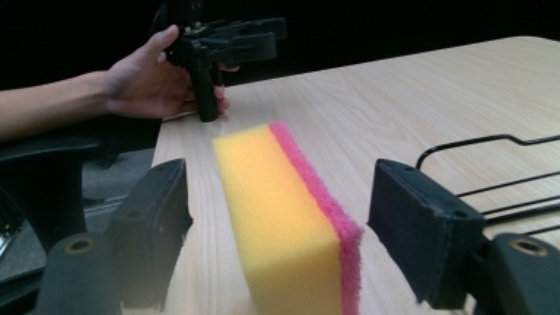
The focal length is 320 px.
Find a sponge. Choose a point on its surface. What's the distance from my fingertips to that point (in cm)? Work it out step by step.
Where the fingertips would meet: at (276, 179), depth ≈ 11.2 cm
Sponge: at (286, 222), depth ≈ 8.5 cm
Ahead = object depth − fingertip depth = 8.5 − 11.2 = -2.7 cm
Right of the fingertips ≈ 0.1 cm
Down from the fingertips ≈ 1.0 cm
Straight-line distance = √(ahead² + right² + down²) = √((-2.7)² + 0.1² + 1.0²) = 2.9 cm
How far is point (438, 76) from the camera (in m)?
0.422
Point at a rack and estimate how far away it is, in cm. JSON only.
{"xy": [498, 178], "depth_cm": 24.4}
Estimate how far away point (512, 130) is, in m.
0.296
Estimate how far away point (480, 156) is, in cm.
26.9
